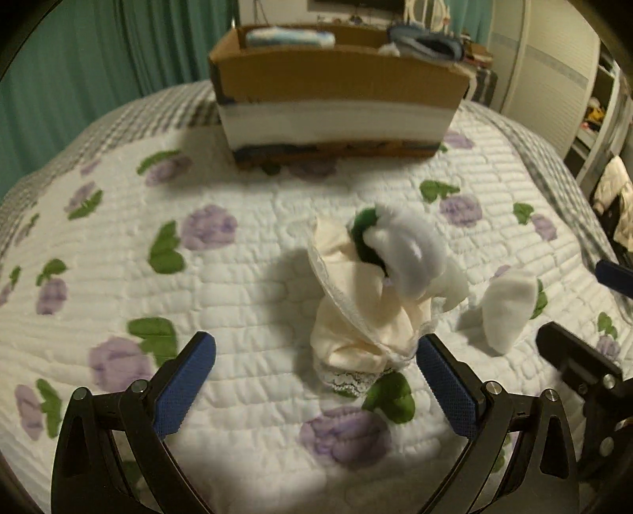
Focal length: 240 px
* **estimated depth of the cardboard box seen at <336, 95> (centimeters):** 14.8
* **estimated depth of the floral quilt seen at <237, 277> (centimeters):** 14.8
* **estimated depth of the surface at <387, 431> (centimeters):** 10.5
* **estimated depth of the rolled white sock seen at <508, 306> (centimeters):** 11.4
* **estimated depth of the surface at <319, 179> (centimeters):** 20.2
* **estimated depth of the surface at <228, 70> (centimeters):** 11.4
